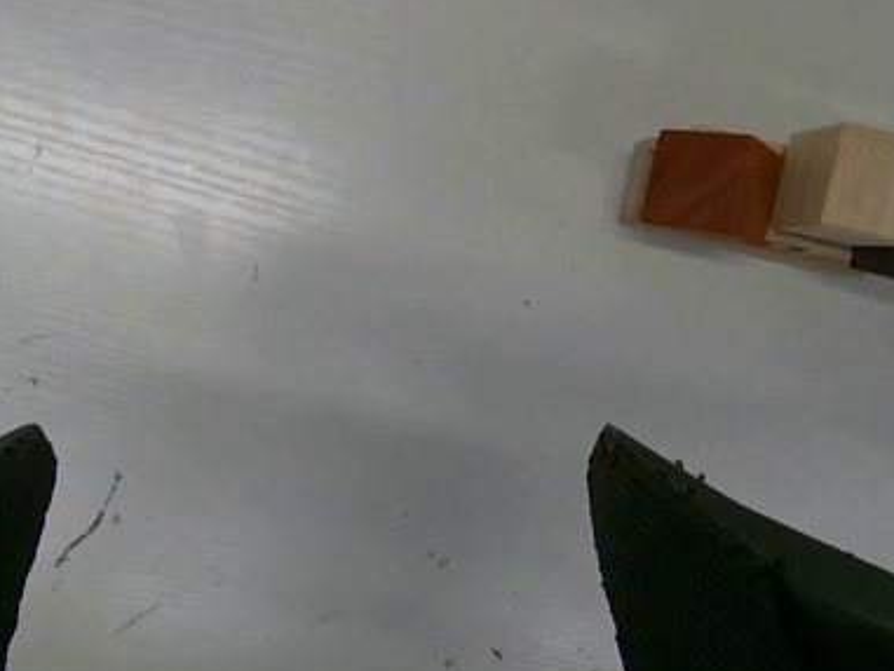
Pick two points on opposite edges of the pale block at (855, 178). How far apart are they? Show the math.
Physical size ≈ 3.4 cm
Opposite edges: (842, 245), (866, 128)
Size in pixels = √((866 − 842)² + (245 − 128)²) = 119 px
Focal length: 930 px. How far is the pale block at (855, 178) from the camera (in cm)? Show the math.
Depth = focal length × physical size / size in pixels = 930 × 3.4 / 119 = 26.6 cm
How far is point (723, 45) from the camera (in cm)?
32.6
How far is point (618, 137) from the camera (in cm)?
32.6
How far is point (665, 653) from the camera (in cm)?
11.0
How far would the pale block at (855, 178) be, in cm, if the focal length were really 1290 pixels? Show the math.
Depth = focal length × physical size / size in pixels = 1290 × 3.4 / 119 = 36.9 cm
